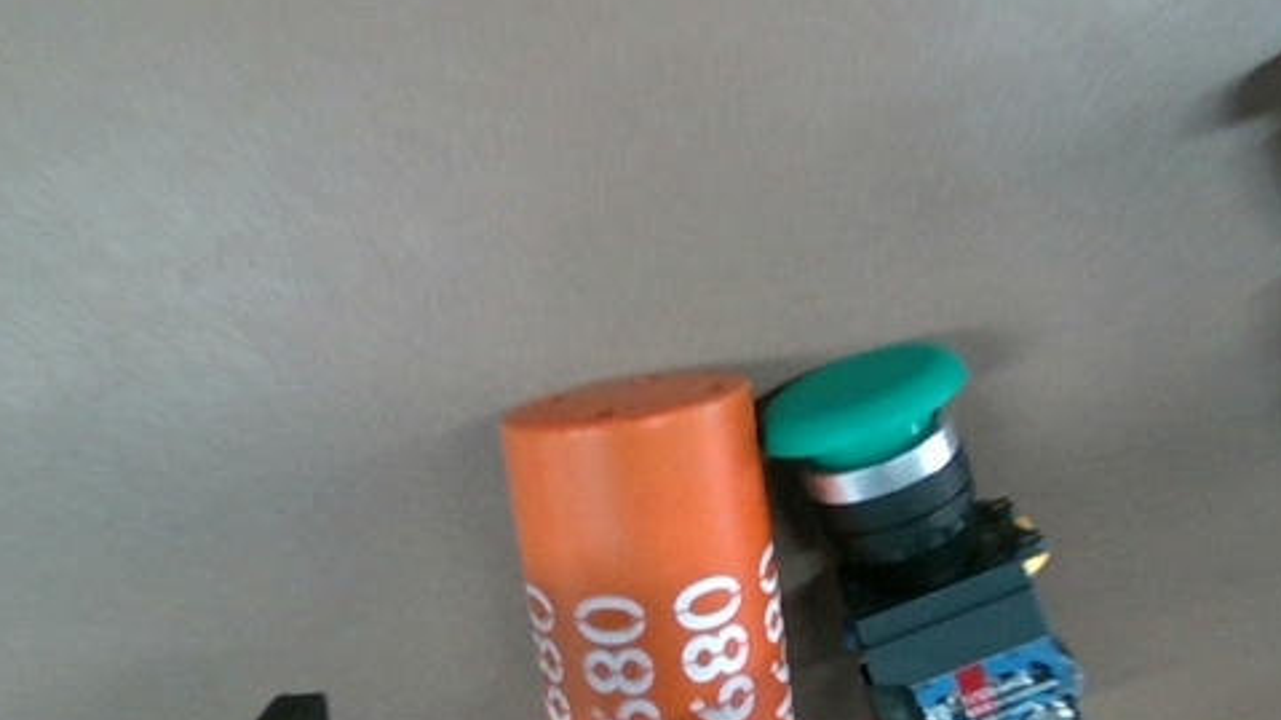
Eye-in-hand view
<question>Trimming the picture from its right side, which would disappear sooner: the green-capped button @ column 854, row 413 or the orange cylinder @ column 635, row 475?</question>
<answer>the green-capped button</answer>
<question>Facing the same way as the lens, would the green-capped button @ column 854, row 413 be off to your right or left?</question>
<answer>right</answer>
